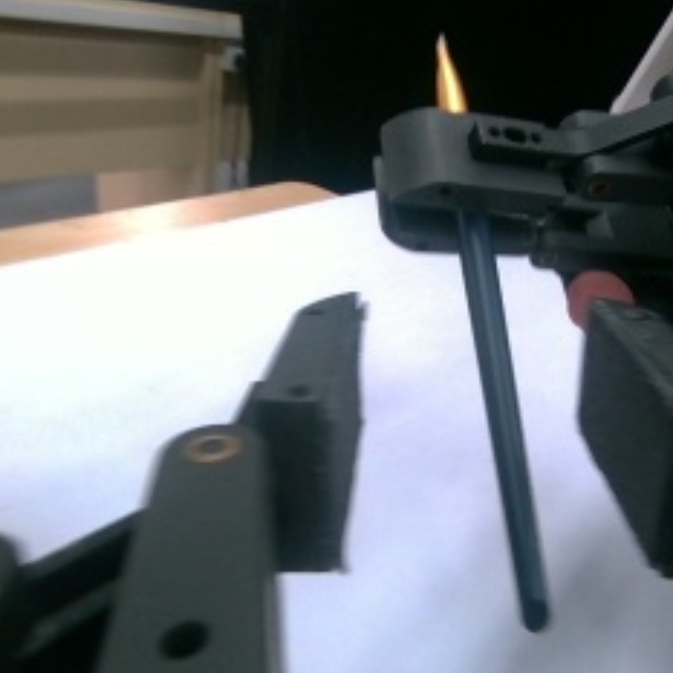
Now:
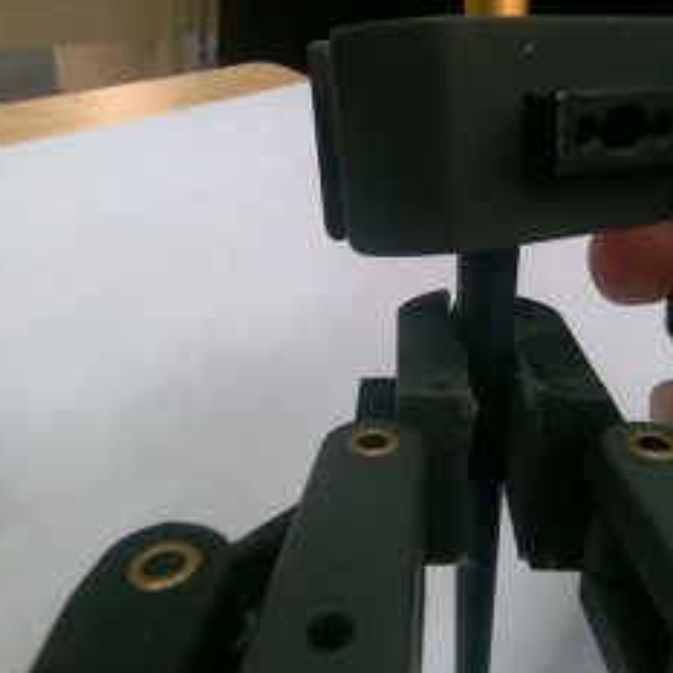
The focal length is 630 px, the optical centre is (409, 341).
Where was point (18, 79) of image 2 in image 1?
[61, 202]
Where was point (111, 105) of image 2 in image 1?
[161, 218]
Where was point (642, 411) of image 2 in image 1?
hidden
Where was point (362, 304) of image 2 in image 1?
[393, 386]
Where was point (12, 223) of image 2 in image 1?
[79, 316]
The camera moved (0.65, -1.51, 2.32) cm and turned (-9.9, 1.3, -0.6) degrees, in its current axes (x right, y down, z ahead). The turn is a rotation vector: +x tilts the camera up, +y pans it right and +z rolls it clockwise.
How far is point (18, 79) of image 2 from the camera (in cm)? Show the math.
Same point in image 1: (61, 202)
Lens distortion: small
Corrected for the turn = (61, 202) rotated by (9.9, -1.3, 0.6) degrees = (24, 75)
Shift in x = 24 - 18 = 6 px, too small to triangulate
Estimated depth ≈ 200.5 cm
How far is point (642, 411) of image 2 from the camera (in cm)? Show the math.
Same point in image 1: hidden, so can't triangulate
Estimated depth ≈ 27.9 cm
